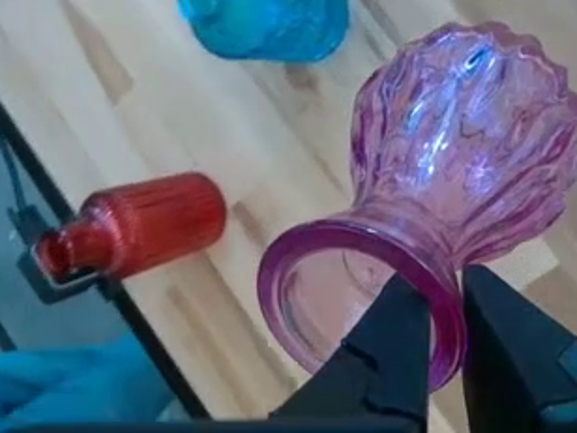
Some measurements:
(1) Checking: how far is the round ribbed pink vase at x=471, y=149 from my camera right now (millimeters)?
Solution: 123
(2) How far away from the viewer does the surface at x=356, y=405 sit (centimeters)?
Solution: 6.1
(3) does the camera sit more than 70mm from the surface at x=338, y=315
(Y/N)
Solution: Y
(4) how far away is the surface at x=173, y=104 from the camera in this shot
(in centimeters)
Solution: 47.8
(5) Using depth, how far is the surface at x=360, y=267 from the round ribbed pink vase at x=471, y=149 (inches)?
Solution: 1.5
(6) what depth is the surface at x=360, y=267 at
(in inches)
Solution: 4.2
